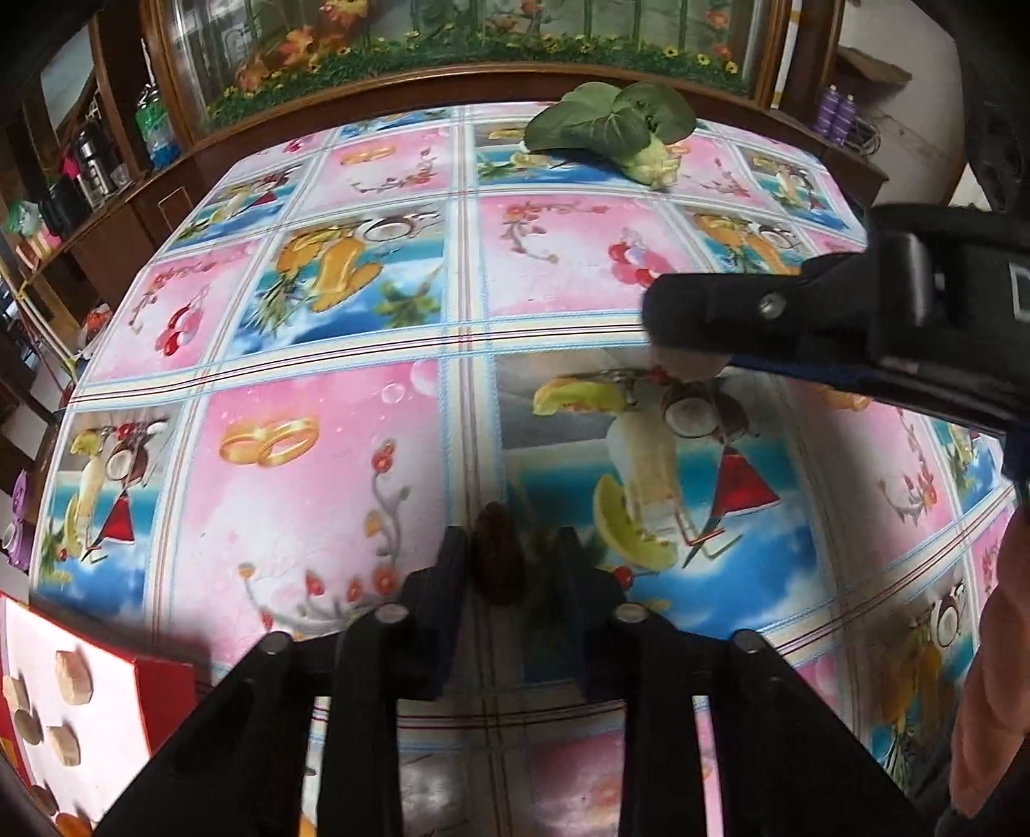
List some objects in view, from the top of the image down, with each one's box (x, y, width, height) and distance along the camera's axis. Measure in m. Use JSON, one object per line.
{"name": "green leafy vegetable", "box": [524, 82, 173, 107], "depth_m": 0.223}
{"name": "brown nut piece", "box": [651, 346, 80, 36], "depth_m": 0.101}
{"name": "brown nut piece", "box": [470, 502, 56, 104], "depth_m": 0.120}

